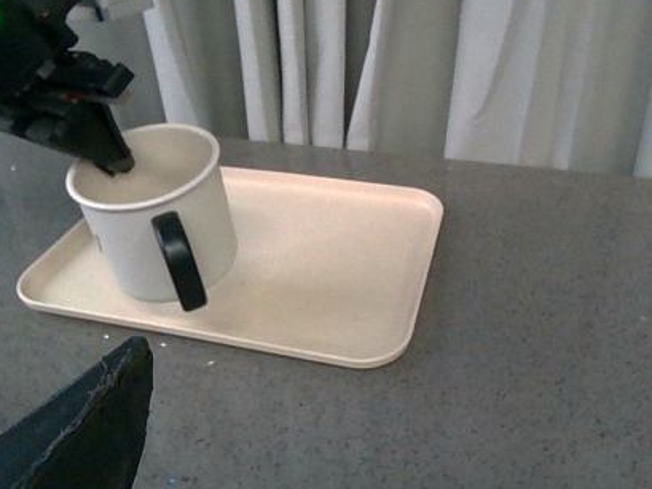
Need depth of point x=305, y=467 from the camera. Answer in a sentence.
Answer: From the viewpoint of this photo, point x=305, y=467 is 0.363 meters away.
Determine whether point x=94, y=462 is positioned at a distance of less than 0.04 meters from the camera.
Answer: No
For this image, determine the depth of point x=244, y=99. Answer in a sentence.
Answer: The photo places point x=244, y=99 at a depth of 0.689 meters.
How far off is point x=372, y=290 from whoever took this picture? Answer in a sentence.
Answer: The distance from the camera to point x=372, y=290 comes out to 0.487 meters.
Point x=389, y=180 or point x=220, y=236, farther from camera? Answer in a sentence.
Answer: Seen from the camera, of point x=389, y=180 and point x=220, y=236 the further one is point x=389, y=180.
